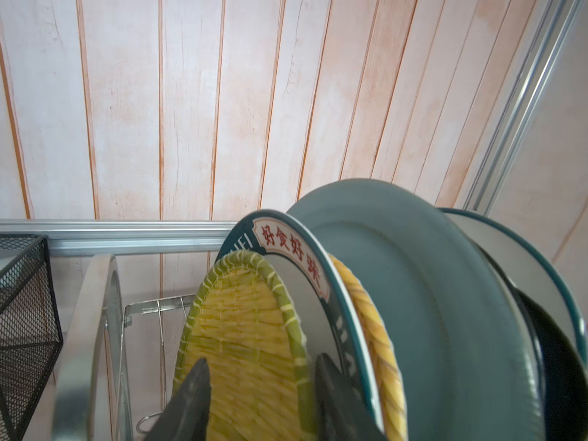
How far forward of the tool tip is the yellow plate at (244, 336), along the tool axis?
About 3.5 centimetres
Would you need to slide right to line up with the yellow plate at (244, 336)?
No
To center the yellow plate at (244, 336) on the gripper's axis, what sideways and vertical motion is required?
Left by 1.0 centimetres; down by 2.6 centimetres
